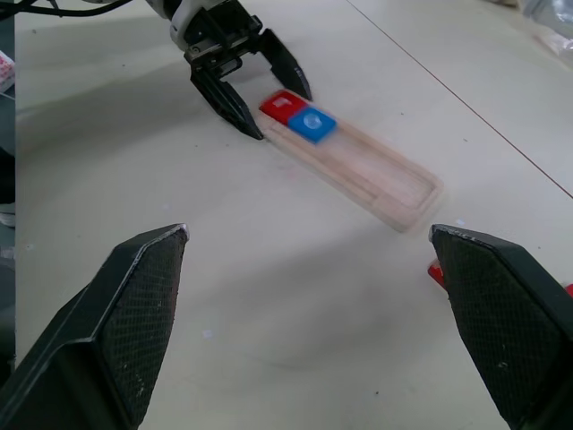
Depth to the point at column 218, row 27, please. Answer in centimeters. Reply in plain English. The picture puts the point at column 218, row 27 at a depth of 28.4 cm.
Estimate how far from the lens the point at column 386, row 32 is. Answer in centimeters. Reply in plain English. Measured from the camera, the point at column 386, row 32 is 39.9 cm away.
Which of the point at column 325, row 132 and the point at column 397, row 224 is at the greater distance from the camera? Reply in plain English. Of the point at column 325, row 132 and the point at column 397, row 224, the one farther from the camera is the point at column 325, row 132.
